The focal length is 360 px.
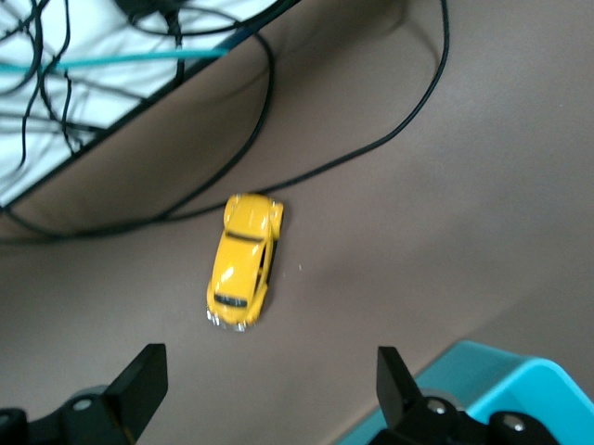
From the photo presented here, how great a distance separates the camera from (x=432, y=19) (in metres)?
0.332

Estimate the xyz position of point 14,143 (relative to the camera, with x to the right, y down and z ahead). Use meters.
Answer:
(-0.272, -0.077, 0.339)

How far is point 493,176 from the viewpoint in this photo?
31.2cm

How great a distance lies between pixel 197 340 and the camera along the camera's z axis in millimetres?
308

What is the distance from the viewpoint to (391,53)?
1.084ft

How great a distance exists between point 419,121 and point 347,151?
0.232ft

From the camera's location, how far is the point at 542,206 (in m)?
0.307

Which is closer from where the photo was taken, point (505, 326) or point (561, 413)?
point (561, 413)

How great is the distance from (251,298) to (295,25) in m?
0.255

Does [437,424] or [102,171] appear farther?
[102,171]

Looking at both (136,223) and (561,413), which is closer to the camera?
(561,413)

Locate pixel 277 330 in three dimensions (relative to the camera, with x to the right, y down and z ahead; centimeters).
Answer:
(-1.8, 9.1, 30.6)

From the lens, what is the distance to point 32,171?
13.31 inches

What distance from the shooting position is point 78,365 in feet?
1.015

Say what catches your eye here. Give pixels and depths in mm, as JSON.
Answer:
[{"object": "car", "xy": [243, 260], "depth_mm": 283}, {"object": "bin", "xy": [492, 380], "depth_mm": 211}]

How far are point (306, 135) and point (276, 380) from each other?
21.5 centimetres

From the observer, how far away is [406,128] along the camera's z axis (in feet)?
1.059
